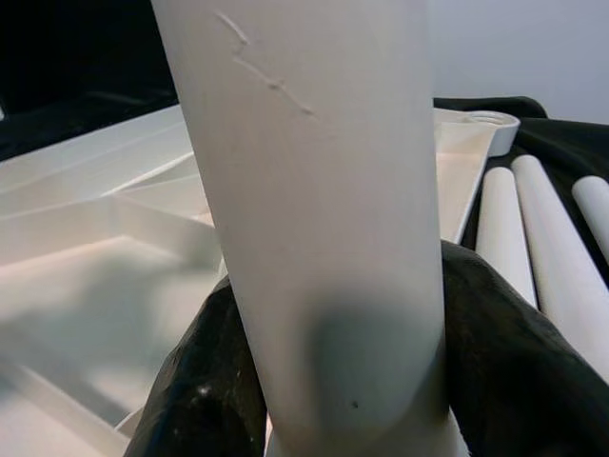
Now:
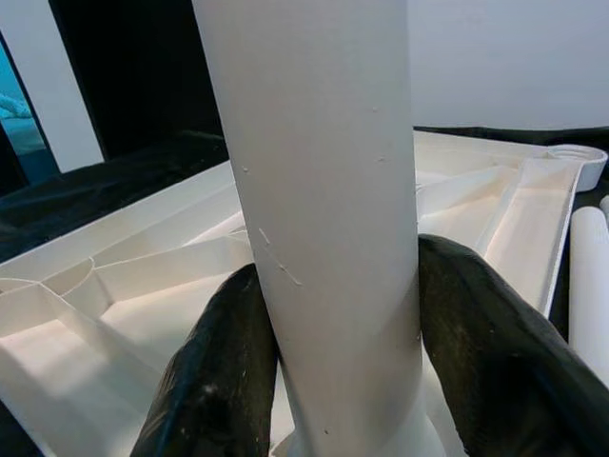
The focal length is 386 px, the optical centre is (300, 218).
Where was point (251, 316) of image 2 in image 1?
on the gripper
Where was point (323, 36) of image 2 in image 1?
out of view
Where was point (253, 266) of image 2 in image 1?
on the gripper
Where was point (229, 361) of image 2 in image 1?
on the gripper
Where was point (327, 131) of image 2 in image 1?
out of view
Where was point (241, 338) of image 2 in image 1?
on the gripper
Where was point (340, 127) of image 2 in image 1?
out of view
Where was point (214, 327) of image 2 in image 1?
on the gripper
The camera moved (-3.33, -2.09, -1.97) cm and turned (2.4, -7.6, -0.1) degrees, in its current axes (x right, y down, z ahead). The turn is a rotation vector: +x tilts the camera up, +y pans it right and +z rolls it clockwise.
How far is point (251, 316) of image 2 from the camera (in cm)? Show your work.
In image 1: it moves with the camera, so can't triangulate
Depth by eye ≈ 7.4 cm
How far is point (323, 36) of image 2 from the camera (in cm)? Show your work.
In image 1: out of view, so can't triangulate
Depth by eye ≈ 5.9 cm
